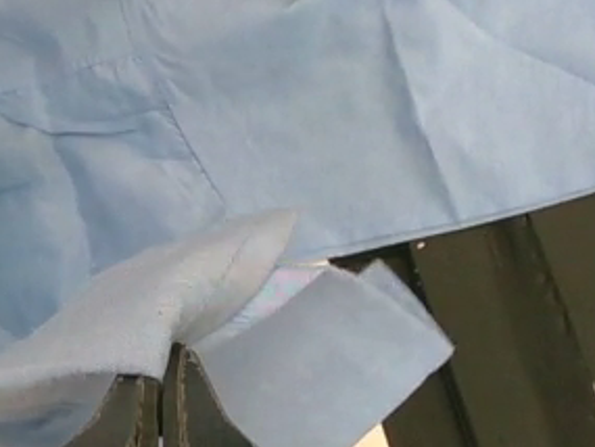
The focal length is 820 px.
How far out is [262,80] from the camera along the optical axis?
431mm

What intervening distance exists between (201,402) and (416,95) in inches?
12.94

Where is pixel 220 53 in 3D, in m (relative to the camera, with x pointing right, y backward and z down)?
(-0.042, -0.437, -0.090)

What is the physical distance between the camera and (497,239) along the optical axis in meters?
0.423

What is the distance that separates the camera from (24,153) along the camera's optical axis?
1.509 feet

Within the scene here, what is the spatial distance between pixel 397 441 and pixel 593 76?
0.663 ft

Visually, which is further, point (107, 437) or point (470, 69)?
point (470, 69)

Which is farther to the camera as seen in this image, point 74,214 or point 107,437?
point 74,214

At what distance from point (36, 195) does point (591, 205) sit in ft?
0.953

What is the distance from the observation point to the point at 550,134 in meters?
0.422

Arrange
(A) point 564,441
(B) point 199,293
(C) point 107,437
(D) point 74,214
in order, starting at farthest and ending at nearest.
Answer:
(D) point 74,214 > (A) point 564,441 > (B) point 199,293 > (C) point 107,437

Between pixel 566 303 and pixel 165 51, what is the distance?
0.799ft

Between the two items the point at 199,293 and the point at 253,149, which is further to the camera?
the point at 253,149

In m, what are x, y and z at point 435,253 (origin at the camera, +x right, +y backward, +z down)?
(0.068, -0.426, 0.016)

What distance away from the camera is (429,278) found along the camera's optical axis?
42.4 centimetres

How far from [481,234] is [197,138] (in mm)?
153

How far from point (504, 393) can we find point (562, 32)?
179 millimetres

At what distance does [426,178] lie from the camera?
0.424 metres

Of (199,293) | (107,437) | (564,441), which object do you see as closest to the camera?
(107,437)

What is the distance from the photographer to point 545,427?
0.405 m

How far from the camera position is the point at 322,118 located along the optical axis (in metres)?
0.428

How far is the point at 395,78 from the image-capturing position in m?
0.422

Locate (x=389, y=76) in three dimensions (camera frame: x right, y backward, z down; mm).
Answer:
(44, -422, -73)
